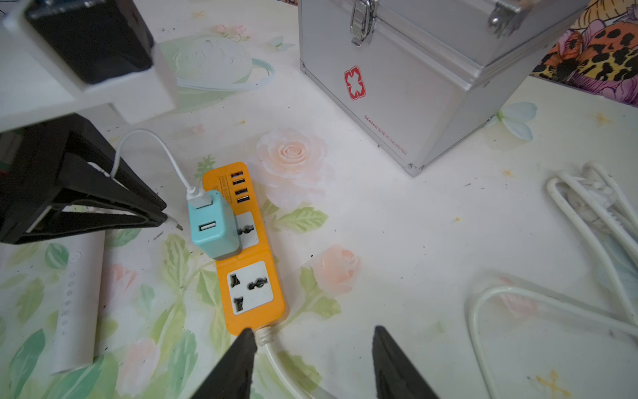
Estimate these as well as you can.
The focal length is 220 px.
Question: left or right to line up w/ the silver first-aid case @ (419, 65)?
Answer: Right.

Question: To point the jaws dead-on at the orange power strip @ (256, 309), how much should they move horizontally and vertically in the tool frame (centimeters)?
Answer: 4.8 centimetres left, 6.4 centimetres down.

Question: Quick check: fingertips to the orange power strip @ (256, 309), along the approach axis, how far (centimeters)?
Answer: 6.7 centimetres.

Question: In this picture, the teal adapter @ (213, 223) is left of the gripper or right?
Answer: Left.

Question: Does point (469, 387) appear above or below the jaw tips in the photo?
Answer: Below.

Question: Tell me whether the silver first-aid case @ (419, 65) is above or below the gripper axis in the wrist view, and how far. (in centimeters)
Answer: 10.6 centimetres up.

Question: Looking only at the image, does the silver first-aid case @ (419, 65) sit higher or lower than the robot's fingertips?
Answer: Higher.

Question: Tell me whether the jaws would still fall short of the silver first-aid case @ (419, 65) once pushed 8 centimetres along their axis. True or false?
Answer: True.

